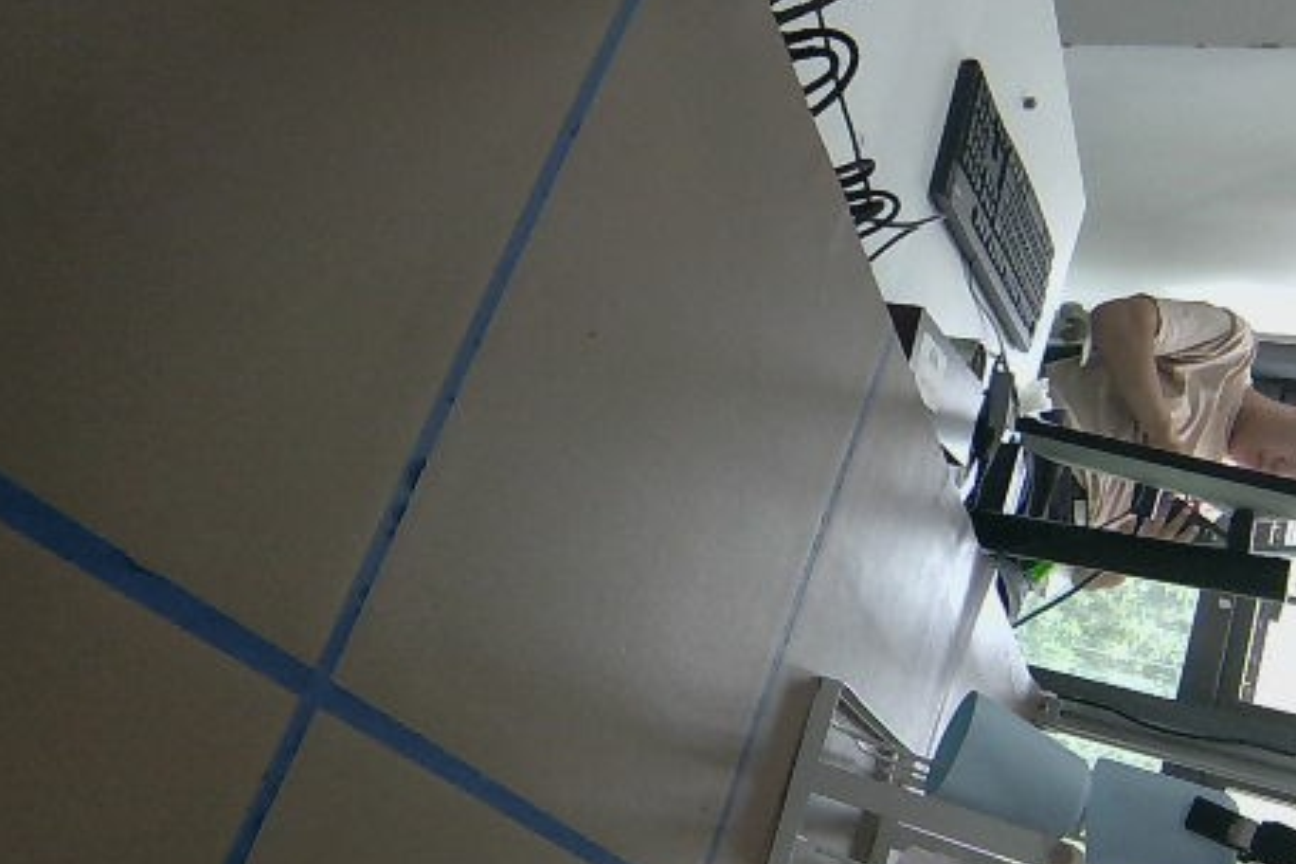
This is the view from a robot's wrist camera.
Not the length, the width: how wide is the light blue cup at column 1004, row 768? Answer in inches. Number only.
2.4
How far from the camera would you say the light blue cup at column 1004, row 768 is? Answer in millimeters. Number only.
810
